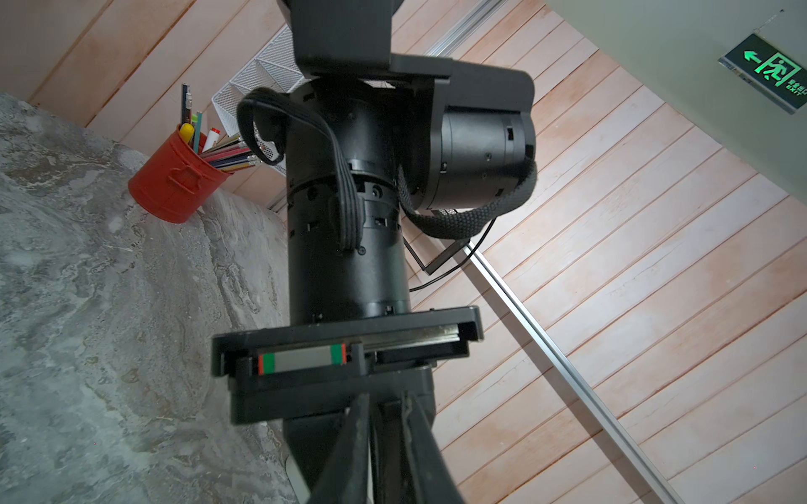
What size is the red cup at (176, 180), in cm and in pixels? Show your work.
Actual span ≈ 11.5 cm
Opposite edges: (148, 212), (199, 156)
Span in the image = √((199 - 148)² + (212 - 156)²) = 76 px
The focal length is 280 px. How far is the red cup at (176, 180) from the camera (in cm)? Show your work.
Depth = focal length · actual span / span in the image = 280 · 11.5 / 76 = 42.4 cm
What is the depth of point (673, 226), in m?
0.612
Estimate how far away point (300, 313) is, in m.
0.130
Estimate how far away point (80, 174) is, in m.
0.373
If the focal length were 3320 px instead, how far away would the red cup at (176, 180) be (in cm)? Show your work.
Depth = focal length · actual span / span in the image = 3320 · 11.5 / 76 = 502.4 cm
